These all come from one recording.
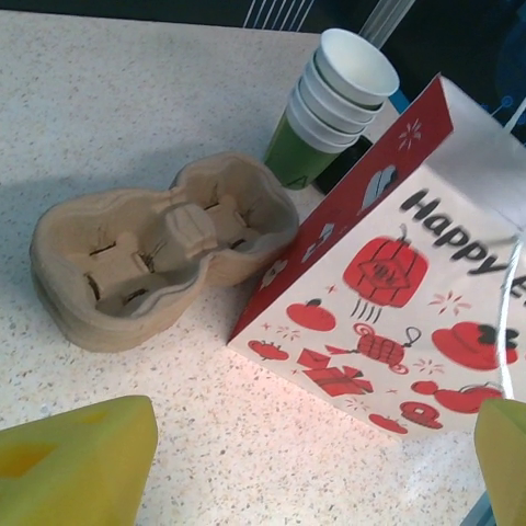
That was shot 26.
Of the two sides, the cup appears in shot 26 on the right.
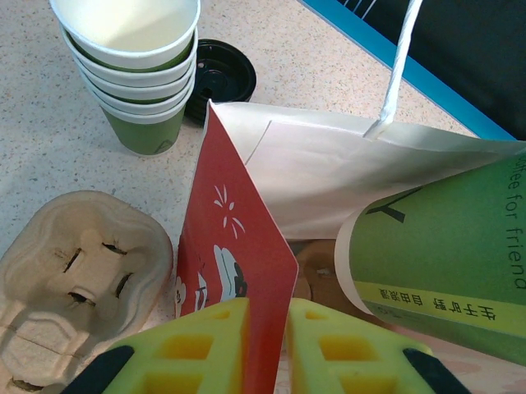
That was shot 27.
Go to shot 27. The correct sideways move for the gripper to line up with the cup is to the left.
